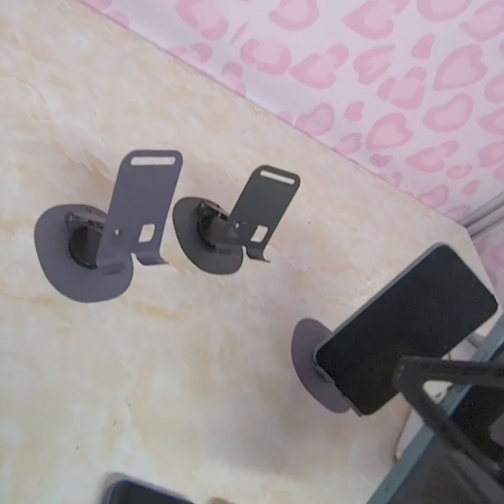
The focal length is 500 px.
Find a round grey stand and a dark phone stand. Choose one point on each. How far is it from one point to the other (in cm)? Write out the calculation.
Round grey stand: pixel (301, 352), depth ≈ 48.5 cm
Dark phone stand: pixel (71, 253), depth ≈ 39.3 cm
Offset in the image plane ≈ 22.5 cm
Depth offset = 48.5 − 39.3 = 9.2 cm
Total distance = √(offset in the image plane² + depth offset²) = √(22.5² + 9.2²) = 24.3 cm
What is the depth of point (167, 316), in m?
0.418
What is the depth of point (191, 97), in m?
0.622
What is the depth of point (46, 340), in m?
0.346
